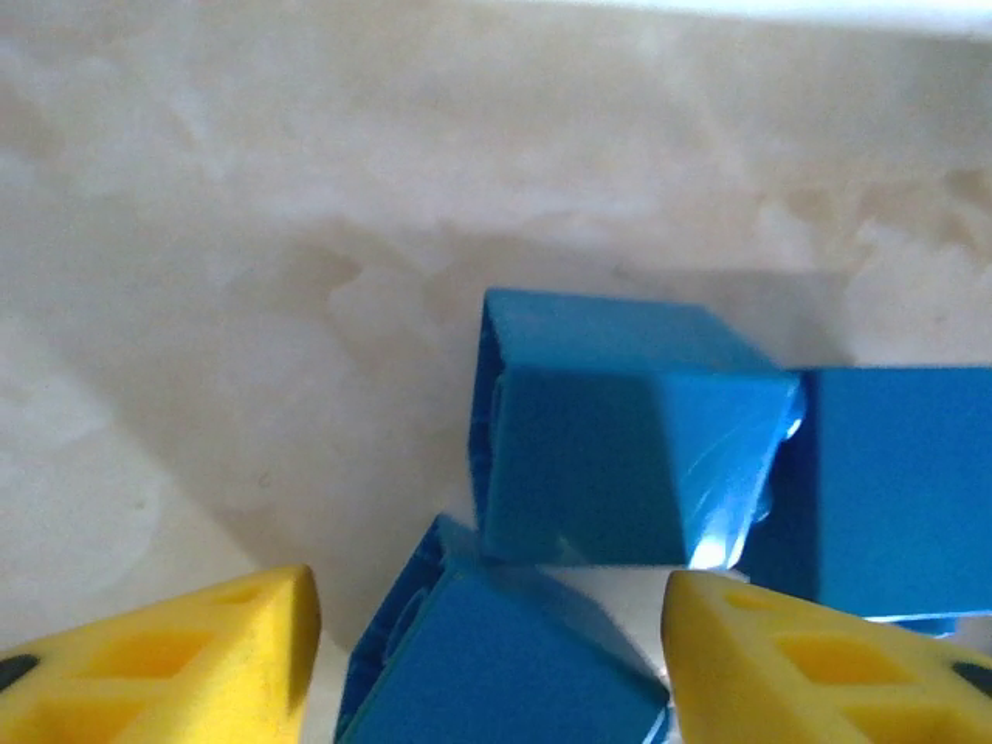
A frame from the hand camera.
> how much to move the arm left or right and up or down so it lines up with the blue brick at pixel (510, 667)
[cm]
Right by 0.3 cm / down by 0.0 cm.
